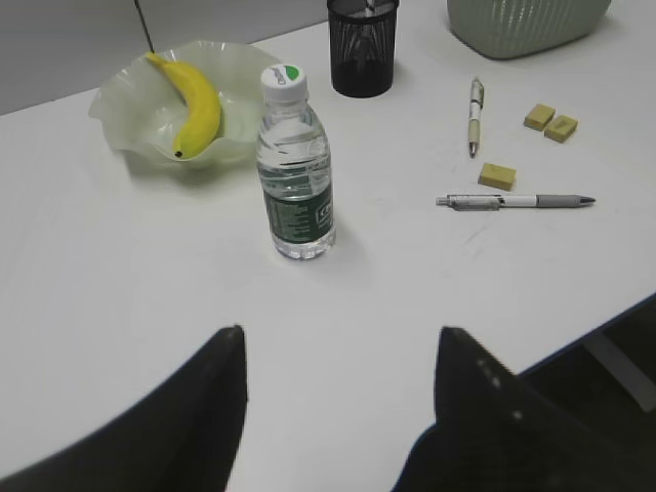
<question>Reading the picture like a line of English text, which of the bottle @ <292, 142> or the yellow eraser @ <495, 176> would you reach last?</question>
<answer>the yellow eraser</answer>
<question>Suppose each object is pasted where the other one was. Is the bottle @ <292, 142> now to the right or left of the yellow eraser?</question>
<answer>right</answer>
